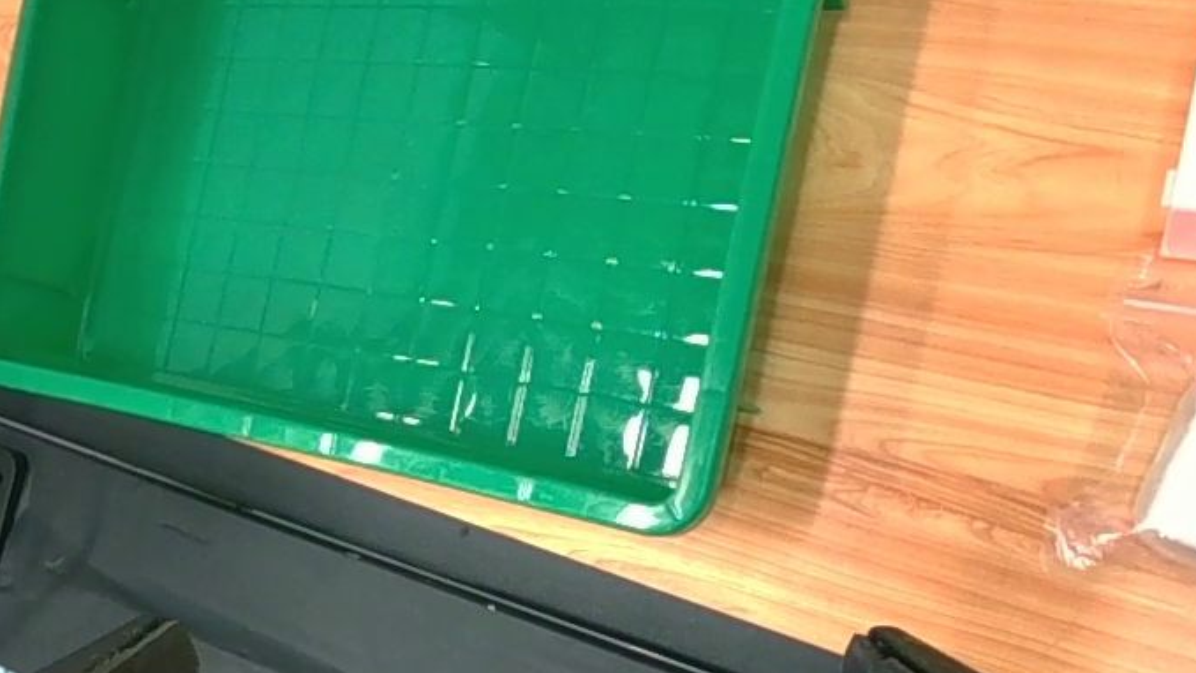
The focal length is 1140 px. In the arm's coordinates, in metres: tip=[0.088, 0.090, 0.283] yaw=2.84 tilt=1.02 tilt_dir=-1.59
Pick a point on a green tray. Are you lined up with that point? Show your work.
Green tray: at (402, 110)
Going straight down, the gripper lands at: (859, 600)
Gap right in the image ≈ -0.187 m
Gap up in the image ≈ 0.214 m
Image right, in the arm's axes = (cos(yaw), sin(yaw)) = (cos(2.84), sin(2.84)) = (-0.955, 0.297)
Image up, in the arm's axes = (-sin(yaw), cos(yaw)) = (-0.297, -0.955)
Move = gap right × image right + gap up × image up = -0.187 × (-0.955, 0.297) + 0.214 × (-0.297, -0.955) = (0.115, -0.260) m
Target = tip + move = (0.088, 0.090) + (0.115, -0.260) = (0.203, -0.170) m
Length of the move = √(0.115² + (-0.260)²) = 0.284 m
Lined up (within 0.02 m)? 0.284 ≥ 0.02, so no
